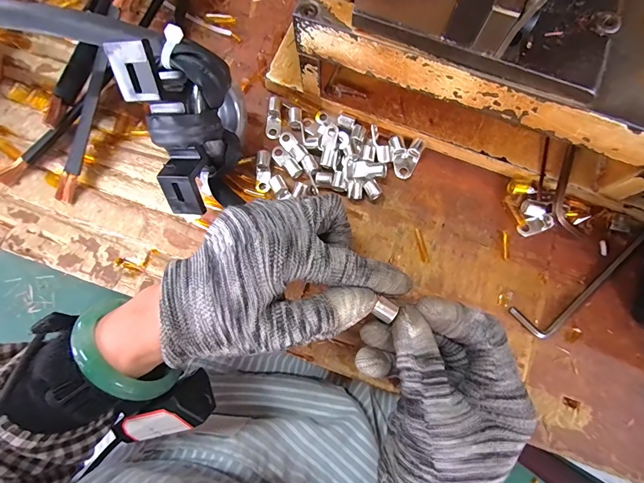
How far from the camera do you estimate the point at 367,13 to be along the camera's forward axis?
177mm

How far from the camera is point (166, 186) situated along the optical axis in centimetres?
21.6

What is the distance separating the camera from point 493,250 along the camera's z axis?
0.246 metres

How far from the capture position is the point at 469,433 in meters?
0.155

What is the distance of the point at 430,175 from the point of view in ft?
0.849

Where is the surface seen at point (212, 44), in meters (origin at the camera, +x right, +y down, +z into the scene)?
(-0.094, -0.169, 0.289)

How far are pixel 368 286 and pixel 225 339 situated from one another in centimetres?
7.8

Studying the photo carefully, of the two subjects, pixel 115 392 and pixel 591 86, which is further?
pixel 115 392

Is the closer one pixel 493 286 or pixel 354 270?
pixel 354 270

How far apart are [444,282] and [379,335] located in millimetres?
85

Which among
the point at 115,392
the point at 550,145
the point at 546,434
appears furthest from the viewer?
the point at 550,145

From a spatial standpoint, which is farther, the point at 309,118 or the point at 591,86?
the point at 309,118

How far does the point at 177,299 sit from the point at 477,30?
200 millimetres

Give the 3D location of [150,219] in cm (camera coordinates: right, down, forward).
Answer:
(-13.1, -1.7, 25.7)

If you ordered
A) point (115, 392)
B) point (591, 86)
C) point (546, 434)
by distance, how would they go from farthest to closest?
1. point (546, 434)
2. point (115, 392)
3. point (591, 86)

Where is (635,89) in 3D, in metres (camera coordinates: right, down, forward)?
(0.165, -0.080, 0.177)

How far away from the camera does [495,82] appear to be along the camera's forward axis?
7.19 inches

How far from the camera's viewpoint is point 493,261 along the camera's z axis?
0.799ft

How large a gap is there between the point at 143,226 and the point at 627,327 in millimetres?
357

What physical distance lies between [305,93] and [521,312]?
0.740ft

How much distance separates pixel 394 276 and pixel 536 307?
0.128m

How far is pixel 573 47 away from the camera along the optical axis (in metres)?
0.171

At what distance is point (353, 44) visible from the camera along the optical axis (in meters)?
0.195
